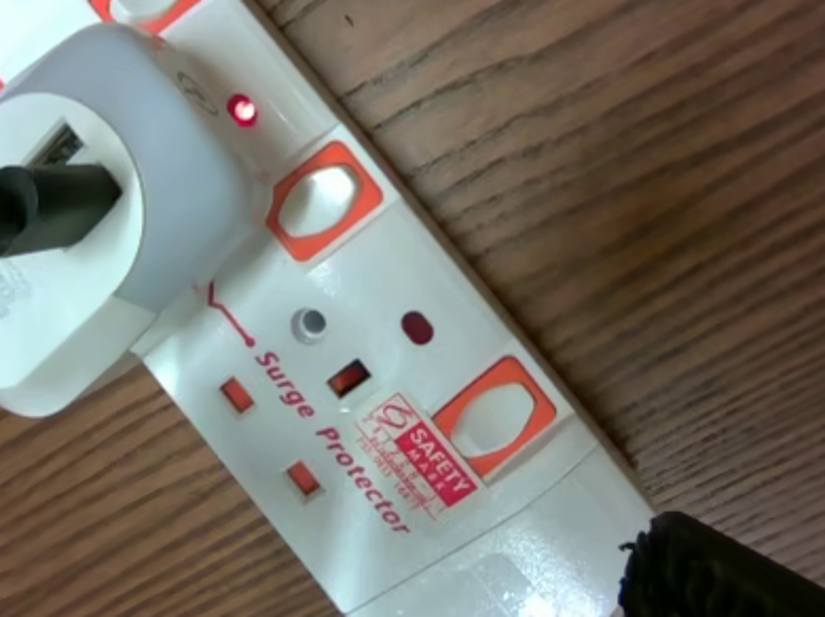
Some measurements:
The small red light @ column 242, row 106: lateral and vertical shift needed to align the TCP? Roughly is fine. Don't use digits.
One centimetre left, five centimetres up
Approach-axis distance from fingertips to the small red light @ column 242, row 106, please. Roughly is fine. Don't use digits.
Seven centimetres
